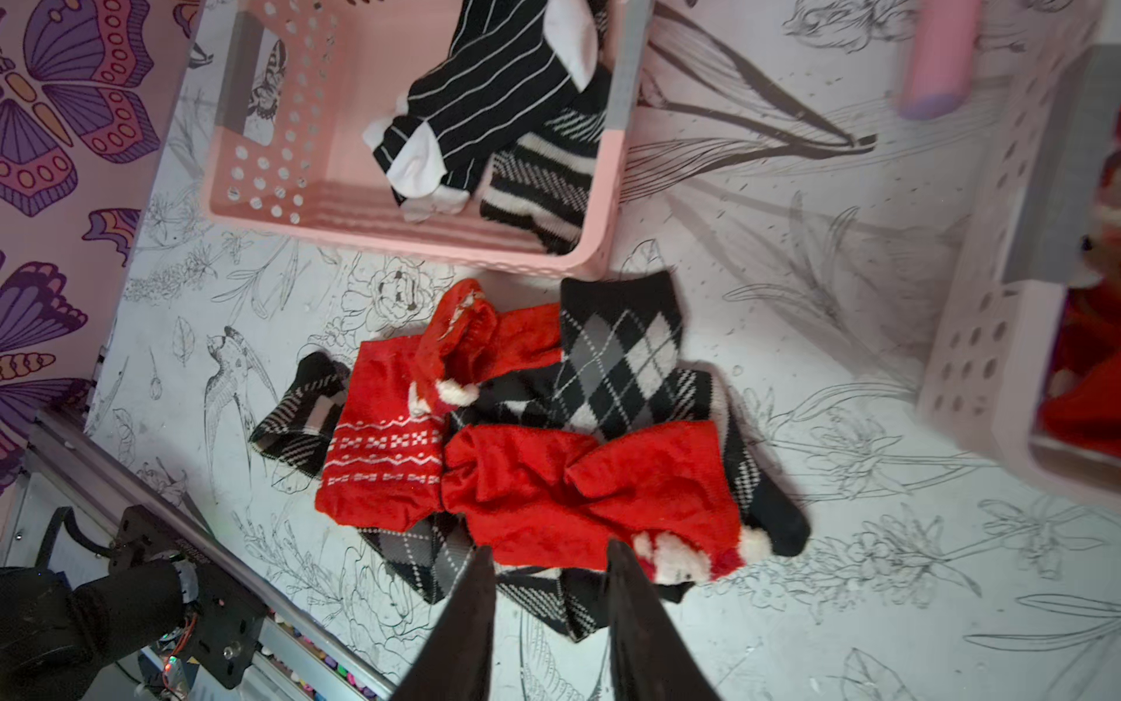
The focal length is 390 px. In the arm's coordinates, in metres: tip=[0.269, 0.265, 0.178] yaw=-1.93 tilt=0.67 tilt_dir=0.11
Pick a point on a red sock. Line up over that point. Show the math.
Red sock: at (583, 486)
Spot straight below the gripper: (629, 472)
Offset right in the picture: about -0.024 m
Offset up in the picture: about -0.008 m
Picture right, in the arm's axes = (cos(yaw), sin(yaw)) = (cos(-1.93), sin(-1.93)) = (-0.352, -0.936)
Picture up, in the arm's axes = (-sin(yaw), cos(yaw)) = (0.936, -0.352)
Move = offset right * picture right + offset up * picture up = -0.024 * (-0.352, -0.936) + (-0.008) * (0.936, -0.352) = (0.001, 0.025) m
Goal = tip + move = (0.269, 0.265) + (0.001, 0.025) = (0.270, 0.290) m
Distance to move = sqrt(0.001^2 + 0.025^2) = 0.025 m
Lined up to begin with (within 0.02 m)? 0.025 >= 0.02, so no
